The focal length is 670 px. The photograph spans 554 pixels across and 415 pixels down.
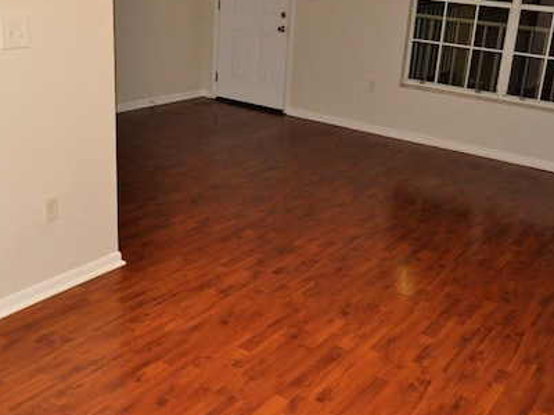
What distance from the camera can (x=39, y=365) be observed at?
2.65 metres

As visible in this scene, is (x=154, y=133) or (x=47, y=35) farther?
(x=154, y=133)

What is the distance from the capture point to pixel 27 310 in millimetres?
3020

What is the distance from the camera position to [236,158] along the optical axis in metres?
5.35

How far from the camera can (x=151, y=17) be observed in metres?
6.58

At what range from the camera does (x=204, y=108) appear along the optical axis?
22.7 ft

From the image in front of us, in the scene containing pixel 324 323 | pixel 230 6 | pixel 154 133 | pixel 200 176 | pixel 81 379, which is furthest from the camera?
pixel 230 6

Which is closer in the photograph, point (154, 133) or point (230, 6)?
point (154, 133)

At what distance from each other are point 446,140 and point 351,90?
1.05m

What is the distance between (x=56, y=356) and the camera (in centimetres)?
271

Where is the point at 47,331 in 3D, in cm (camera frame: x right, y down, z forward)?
(-98, 53, 288)

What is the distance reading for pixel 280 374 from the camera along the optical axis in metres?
2.68

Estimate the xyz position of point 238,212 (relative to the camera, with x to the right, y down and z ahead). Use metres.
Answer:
(-0.24, 0.03, 4.29)

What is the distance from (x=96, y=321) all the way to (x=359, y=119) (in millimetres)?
4068

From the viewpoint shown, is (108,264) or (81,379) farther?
(108,264)

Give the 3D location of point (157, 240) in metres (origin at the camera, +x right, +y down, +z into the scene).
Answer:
(-0.68, 0.18, 3.81)

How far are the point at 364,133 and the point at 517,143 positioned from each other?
139cm

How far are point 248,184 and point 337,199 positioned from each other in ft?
2.12

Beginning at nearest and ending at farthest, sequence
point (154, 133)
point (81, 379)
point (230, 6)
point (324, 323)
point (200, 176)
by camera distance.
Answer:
point (81, 379) < point (324, 323) < point (200, 176) < point (154, 133) < point (230, 6)

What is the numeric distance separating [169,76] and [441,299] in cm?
448

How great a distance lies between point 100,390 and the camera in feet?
8.29

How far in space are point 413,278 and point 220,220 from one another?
4.08ft

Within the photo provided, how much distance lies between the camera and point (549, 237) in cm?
423
